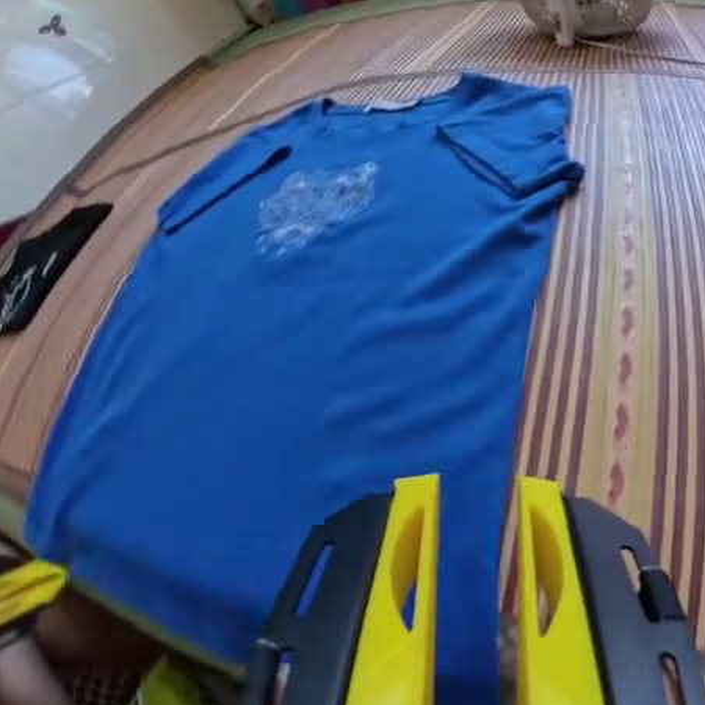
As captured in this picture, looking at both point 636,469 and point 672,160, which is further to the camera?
point 672,160

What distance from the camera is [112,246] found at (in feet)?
3.012

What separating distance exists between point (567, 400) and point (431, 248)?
233 mm

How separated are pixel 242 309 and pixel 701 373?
0.483m

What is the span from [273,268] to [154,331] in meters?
0.189

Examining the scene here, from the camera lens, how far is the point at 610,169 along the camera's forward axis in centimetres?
46.2

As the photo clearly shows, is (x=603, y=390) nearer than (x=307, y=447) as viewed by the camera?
Yes

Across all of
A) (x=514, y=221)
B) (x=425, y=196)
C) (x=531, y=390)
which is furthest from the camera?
(x=425, y=196)

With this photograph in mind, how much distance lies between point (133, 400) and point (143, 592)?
23.6 centimetres

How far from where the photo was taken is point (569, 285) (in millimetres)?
376

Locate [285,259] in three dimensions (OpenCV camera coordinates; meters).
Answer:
(-0.084, -0.117, 0.567)

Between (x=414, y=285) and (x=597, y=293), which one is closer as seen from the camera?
(x=597, y=293)

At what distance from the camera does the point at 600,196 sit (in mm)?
437

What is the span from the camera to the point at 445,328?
0.398m

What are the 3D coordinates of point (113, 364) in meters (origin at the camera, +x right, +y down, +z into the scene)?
(-0.343, -0.003, 0.612)

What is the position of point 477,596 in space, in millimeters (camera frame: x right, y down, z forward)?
(77, 157, 248)

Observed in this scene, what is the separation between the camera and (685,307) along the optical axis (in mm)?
312

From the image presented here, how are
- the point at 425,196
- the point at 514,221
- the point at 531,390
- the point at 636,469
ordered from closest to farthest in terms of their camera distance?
the point at 636,469 → the point at 531,390 → the point at 514,221 → the point at 425,196

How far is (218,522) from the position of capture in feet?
1.272

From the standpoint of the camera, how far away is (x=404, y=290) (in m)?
0.449

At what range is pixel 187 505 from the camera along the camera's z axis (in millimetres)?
418

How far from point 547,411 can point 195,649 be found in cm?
41.9

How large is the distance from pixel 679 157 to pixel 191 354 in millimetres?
636
